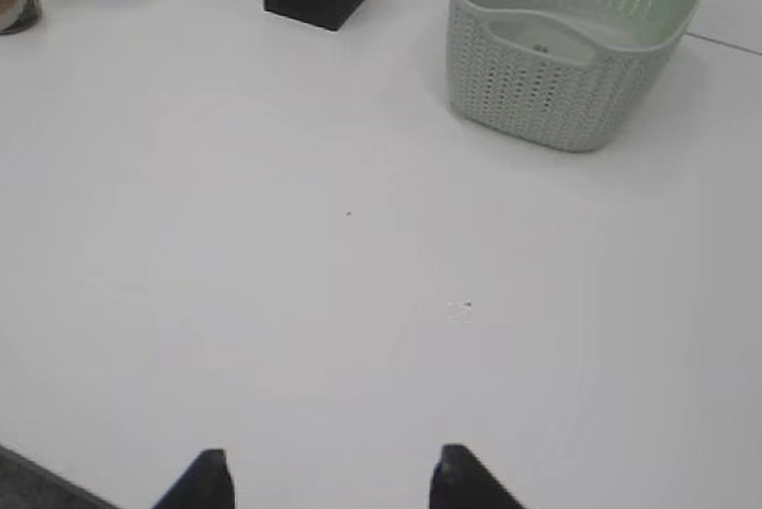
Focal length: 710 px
the grey-green woven basket at [561, 67] vertical misalignment, end effector frame (m):
0.032 up
lateral correction for the grey-green woven basket at [561, 67]:
right
